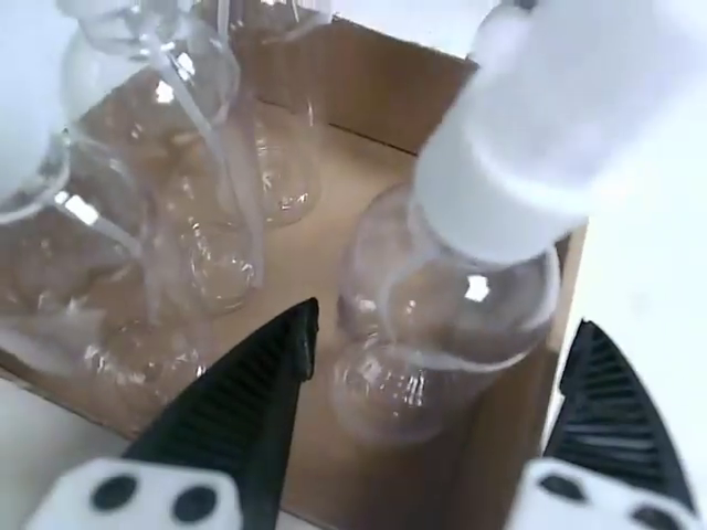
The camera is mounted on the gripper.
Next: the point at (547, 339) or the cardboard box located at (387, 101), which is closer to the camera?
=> point at (547, 339)
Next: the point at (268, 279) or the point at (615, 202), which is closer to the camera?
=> point at (268, 279)
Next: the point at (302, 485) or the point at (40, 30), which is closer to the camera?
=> point at (302, 485)
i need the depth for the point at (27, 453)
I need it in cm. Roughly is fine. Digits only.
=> 15
